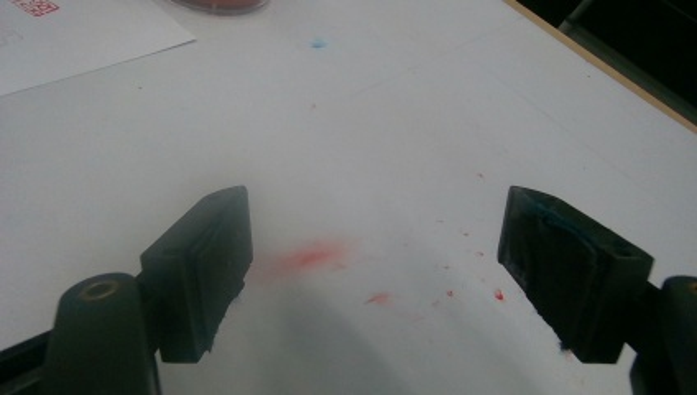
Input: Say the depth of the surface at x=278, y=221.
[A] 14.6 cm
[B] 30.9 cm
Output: A
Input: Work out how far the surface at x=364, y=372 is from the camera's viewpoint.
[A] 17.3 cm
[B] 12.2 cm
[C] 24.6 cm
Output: B
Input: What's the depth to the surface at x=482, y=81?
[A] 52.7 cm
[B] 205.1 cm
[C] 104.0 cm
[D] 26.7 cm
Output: D
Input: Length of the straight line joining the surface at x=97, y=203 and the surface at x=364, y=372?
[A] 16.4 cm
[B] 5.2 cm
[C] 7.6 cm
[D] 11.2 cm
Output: D
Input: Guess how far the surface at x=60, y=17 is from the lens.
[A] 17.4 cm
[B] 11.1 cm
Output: A
